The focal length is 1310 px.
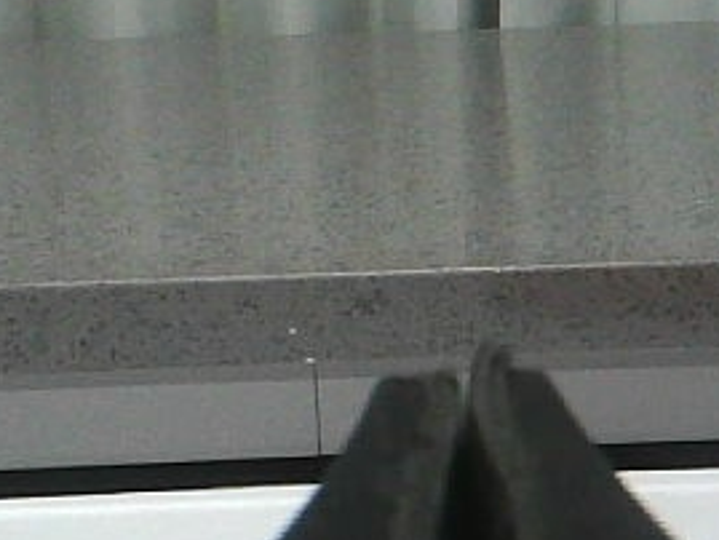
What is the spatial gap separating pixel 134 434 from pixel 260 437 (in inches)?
2.18

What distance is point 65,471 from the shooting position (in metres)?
0.613

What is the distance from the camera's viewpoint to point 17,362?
22.93 inches

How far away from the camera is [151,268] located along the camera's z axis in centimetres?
58.1

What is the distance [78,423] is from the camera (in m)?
0.599

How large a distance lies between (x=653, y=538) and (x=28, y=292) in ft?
1.660

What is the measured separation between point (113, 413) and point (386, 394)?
49.3 cm

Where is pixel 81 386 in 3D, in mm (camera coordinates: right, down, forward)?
(-120, 50, 590)

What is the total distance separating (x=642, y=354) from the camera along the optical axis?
1.864 ft

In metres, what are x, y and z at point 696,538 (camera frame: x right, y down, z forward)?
(0.136, 0.108, 0.531)

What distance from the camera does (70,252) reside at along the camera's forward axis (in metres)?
0.607

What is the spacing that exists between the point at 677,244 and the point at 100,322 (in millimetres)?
253

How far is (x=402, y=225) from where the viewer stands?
2.030 feet

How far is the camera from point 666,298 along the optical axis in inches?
21.89

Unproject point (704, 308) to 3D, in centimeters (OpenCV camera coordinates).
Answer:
(14.8, 1.7, 55.7)

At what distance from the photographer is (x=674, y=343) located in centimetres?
56.5
